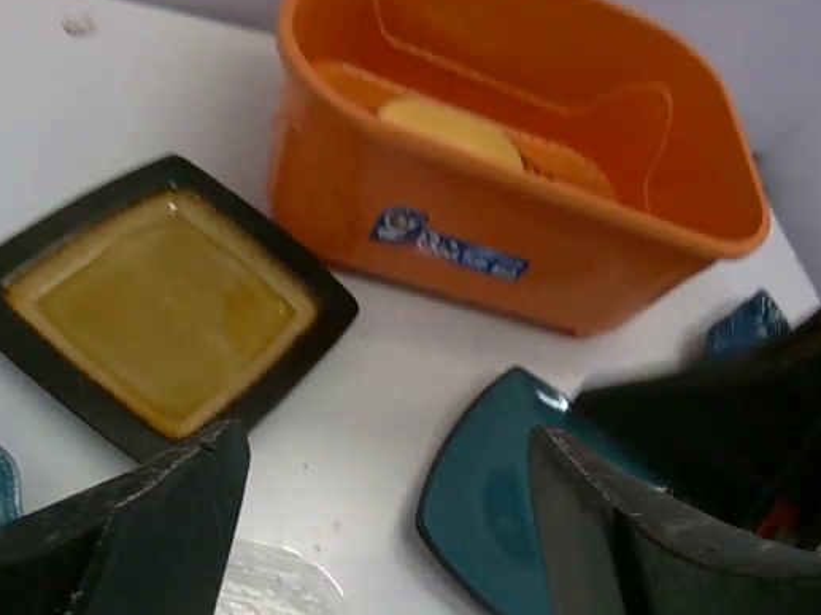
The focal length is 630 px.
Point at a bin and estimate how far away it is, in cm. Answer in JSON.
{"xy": [547, 250], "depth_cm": 44.6}
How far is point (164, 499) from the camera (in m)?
0.10
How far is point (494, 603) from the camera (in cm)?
40.1
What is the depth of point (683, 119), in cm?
57.9
